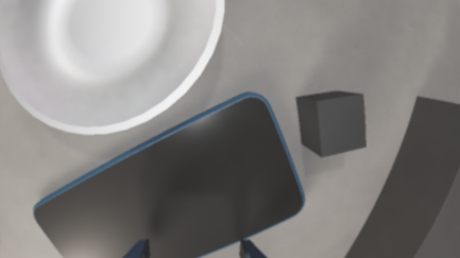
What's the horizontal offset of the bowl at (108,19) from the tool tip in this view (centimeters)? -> left 4 centimeters
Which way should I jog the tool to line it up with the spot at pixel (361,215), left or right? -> right
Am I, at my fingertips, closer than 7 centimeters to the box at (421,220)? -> no
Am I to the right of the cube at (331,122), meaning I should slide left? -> no
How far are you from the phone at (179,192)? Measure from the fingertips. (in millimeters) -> 32 millimeters
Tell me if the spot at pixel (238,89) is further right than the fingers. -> yes
